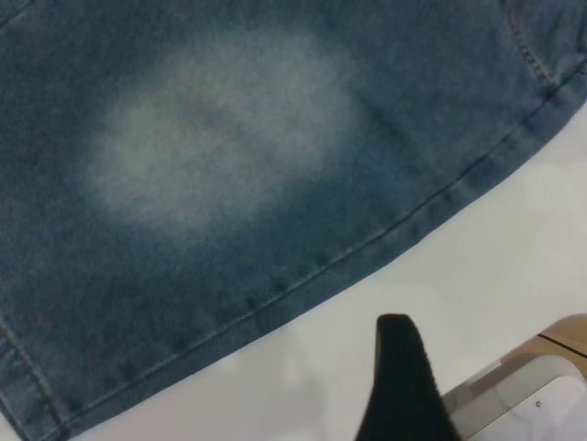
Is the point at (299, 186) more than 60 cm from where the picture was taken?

No.

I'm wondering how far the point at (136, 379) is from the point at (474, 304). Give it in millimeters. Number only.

181

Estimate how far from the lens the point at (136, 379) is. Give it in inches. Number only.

9.8

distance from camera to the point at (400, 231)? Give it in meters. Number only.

0.293

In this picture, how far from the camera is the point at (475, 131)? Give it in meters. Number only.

0.306

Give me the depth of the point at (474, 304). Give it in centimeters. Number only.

31.1

